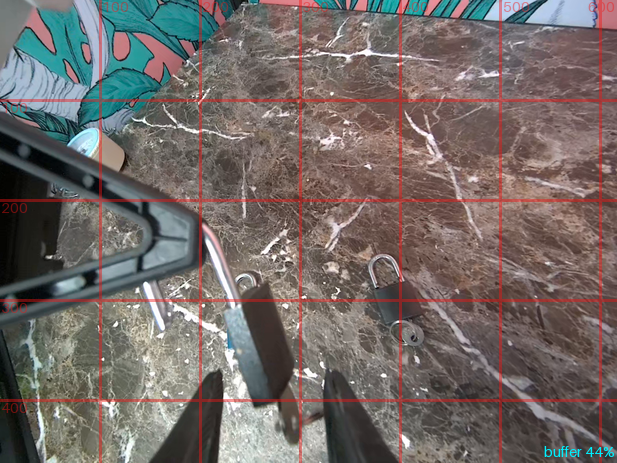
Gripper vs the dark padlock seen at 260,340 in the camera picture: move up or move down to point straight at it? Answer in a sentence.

Move up in the image.

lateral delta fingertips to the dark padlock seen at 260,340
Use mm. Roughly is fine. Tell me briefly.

For the dark padlock seen at 260,340: 2 mm left.

